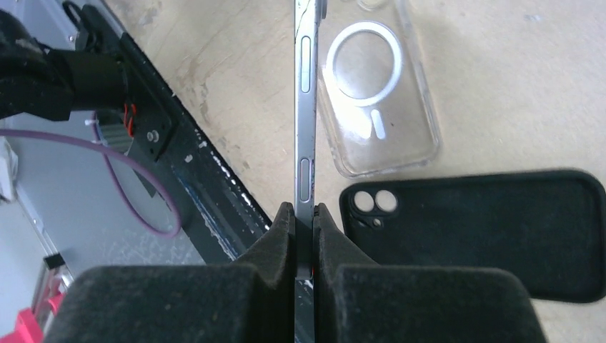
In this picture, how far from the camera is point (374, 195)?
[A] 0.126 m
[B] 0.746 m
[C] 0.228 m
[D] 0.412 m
C
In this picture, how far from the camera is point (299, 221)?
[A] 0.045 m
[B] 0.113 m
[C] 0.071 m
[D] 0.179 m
B
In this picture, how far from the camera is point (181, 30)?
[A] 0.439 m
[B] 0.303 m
B
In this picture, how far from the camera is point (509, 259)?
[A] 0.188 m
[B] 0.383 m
A
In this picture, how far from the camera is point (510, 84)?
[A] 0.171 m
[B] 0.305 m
A
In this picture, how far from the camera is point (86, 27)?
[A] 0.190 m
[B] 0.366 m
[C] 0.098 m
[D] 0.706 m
B
